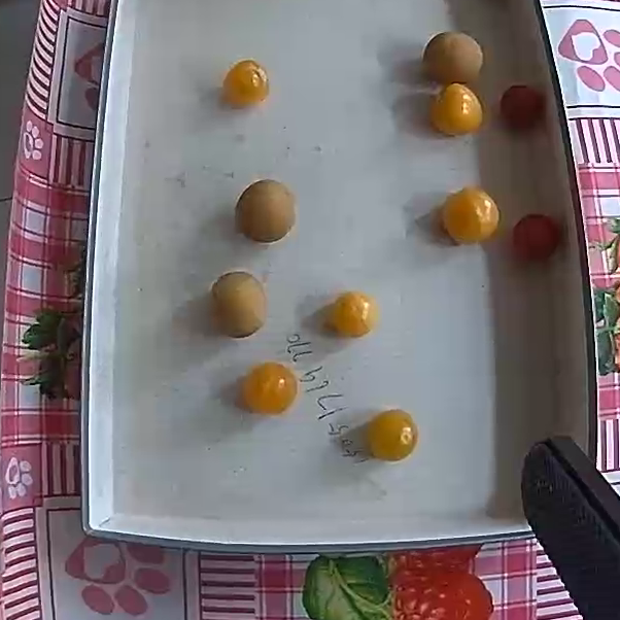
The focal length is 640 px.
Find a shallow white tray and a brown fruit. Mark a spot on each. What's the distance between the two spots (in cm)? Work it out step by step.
Shallow white tray: pixel (480, 342), depth ≈ 26.6 cm
Brown fruit: pixel (268, 203), depth ≈ 26.7 cm
Offset in the image plane ≈ 11.1 cm
Depth offset = 26.7 − 26.6 = 0.1 cm
Straight-line distance = √(offset in the image plane² + depth offset²) = √(11.1² + 0.1²) = 11.1 cm
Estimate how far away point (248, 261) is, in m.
0.287
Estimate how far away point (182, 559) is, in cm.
26.3
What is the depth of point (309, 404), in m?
0.268
